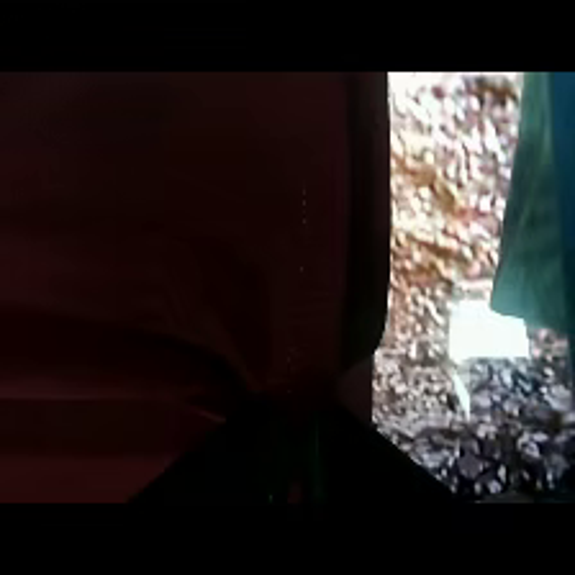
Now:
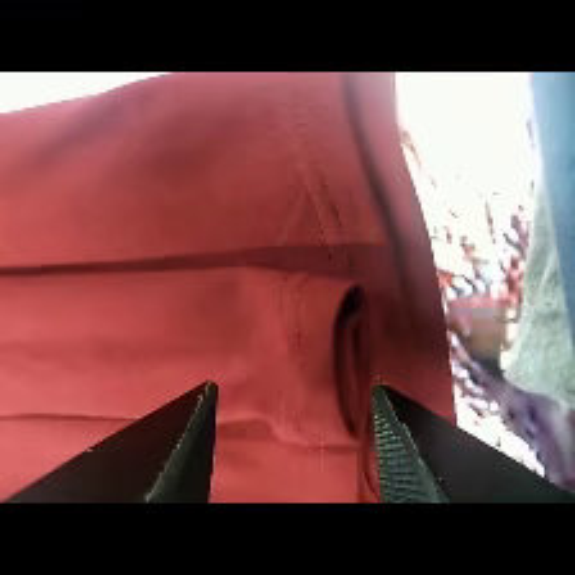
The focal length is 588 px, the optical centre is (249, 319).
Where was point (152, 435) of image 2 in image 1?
on the gripper
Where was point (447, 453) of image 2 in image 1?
on the gripper
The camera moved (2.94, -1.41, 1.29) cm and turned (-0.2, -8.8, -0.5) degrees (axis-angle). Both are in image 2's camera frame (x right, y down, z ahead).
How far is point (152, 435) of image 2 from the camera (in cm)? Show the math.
Match in image 1: it moves with the camera, so can't triangulate
Depth ~ 13.3 cm
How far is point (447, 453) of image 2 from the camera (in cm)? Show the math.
Match in image 1: it moves with the camera, so can't triangulate
Depth ~ 13.2 cm
